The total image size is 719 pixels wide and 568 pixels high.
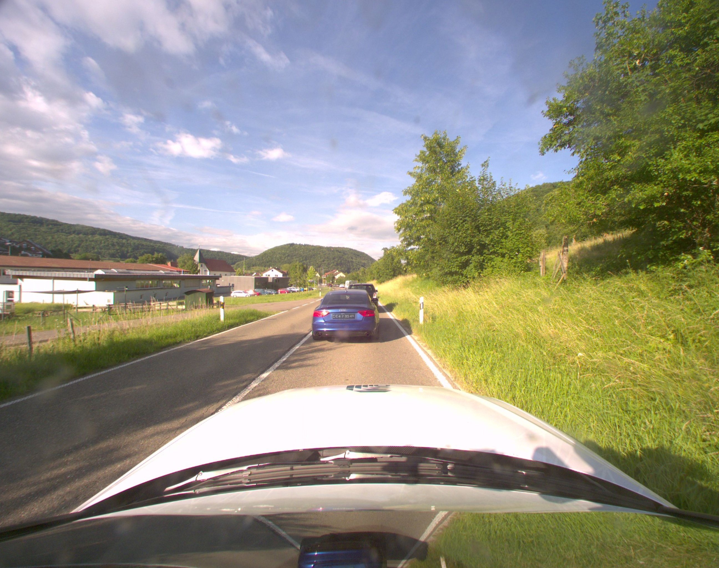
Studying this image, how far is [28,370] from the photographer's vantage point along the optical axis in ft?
14.2

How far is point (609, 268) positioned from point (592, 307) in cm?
492

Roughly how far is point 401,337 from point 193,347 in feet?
17.6

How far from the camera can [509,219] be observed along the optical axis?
55.3 feet

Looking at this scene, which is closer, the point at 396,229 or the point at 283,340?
the point at 283,340

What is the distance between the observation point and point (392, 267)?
5610 centimetres

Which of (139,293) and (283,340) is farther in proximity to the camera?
(139,293)

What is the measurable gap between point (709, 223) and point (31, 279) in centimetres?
7022

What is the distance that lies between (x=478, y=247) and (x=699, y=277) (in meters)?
10.3

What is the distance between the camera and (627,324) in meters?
5.16

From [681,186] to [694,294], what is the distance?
6.90 feet

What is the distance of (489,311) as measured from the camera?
26.3 feet

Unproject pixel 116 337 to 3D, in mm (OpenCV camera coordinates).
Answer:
(-6823, 1507, 7398)

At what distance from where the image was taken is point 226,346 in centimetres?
666

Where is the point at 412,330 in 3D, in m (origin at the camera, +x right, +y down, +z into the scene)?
(1.55, 1.54, 8.74)

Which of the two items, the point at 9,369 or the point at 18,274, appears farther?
the point at 18,274

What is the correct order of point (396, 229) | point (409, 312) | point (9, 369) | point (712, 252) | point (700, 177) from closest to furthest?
1. point (9, 369)
2. point (700, 177)
3. point (712, 252)
4. point (409, 312)
5. point (396, 229)

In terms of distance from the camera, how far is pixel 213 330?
8.77 meters

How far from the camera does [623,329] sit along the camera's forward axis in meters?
4.75

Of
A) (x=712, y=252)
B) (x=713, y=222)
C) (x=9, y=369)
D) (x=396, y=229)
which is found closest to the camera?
(x=9, y=369)

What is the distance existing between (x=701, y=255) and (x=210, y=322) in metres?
13.2

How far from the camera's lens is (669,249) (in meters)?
6.46

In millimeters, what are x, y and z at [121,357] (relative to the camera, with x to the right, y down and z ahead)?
(-5000, 1521, 5524)
